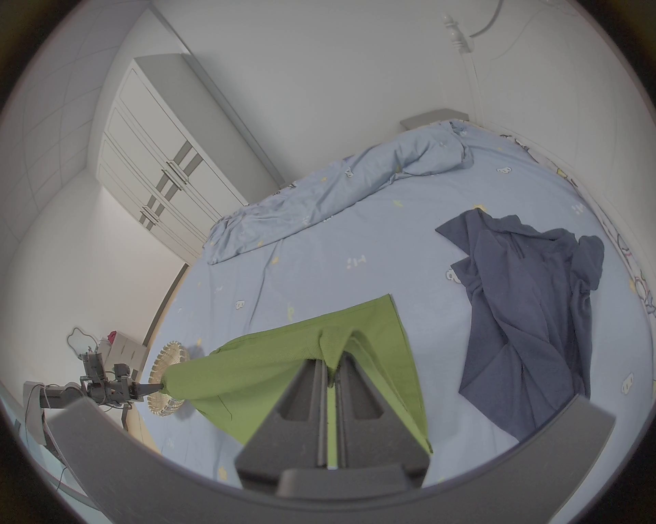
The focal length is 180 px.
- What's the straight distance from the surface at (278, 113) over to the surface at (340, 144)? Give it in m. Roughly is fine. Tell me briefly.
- It's about 0.56 m.
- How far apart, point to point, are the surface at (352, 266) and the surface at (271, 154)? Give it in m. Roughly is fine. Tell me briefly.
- Close to 1.48 m.
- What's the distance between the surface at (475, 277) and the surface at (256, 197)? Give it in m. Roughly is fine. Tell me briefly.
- Best guess: 1.46 m.
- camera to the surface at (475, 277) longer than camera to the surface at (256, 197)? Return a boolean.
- False
